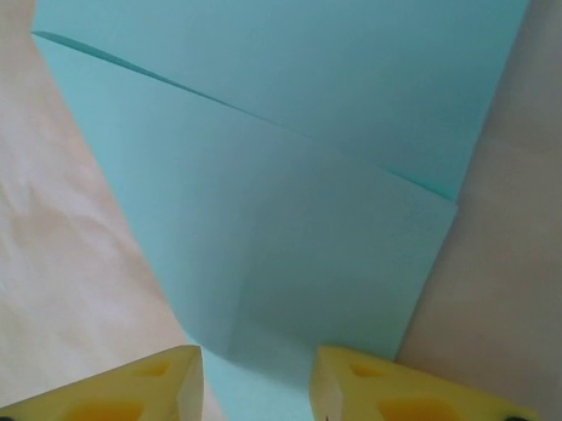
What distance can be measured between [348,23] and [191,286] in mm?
61

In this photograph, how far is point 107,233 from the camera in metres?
0.11

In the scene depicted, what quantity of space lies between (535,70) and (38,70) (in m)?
0.10

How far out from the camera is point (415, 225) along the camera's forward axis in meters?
0.08

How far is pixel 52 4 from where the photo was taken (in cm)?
9.8

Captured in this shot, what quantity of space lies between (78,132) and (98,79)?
0.01m

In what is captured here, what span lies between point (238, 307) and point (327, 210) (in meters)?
0.03

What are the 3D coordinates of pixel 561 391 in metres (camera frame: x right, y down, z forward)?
(0.045, 0.029, 0.079)

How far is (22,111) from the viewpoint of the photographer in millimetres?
110

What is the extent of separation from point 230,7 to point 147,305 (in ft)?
0.22

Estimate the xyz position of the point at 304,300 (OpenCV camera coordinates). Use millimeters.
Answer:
(4, 17, 91)

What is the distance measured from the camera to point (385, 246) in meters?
0.08

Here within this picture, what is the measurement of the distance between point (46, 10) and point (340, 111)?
7.0cm

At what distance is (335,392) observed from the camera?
0.253ft

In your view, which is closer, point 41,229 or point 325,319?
point 325,319

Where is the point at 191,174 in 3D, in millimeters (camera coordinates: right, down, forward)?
(-18, -7, 95)

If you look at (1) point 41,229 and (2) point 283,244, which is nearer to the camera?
(2) point 283,244

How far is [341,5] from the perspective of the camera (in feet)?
0.25

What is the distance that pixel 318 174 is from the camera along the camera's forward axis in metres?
0.08

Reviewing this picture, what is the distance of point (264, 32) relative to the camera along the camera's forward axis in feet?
0.27

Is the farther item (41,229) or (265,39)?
(41,229)
